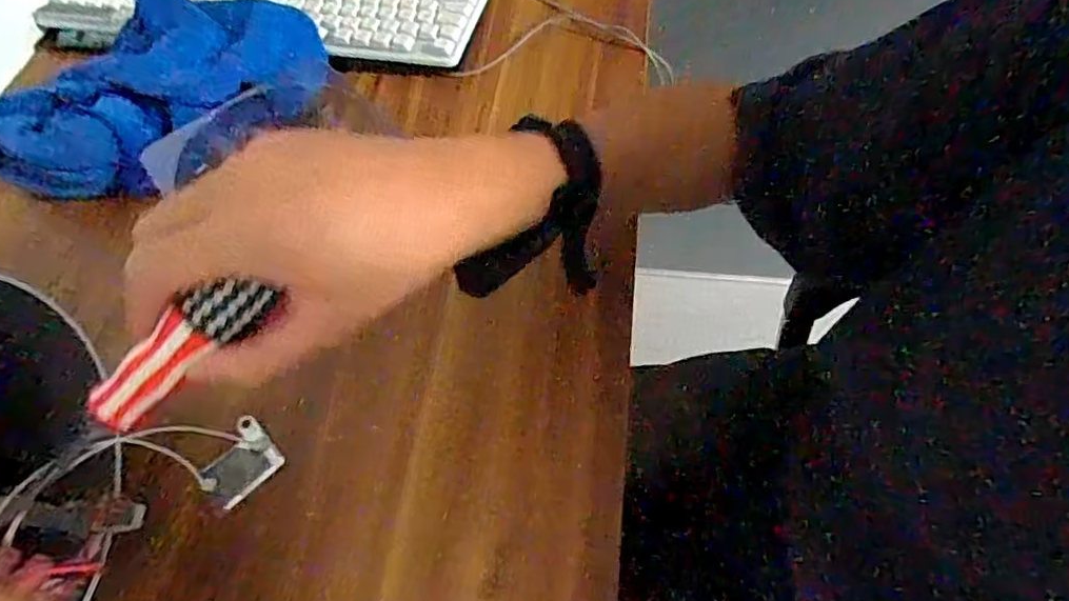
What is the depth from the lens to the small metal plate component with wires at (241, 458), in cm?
38.6
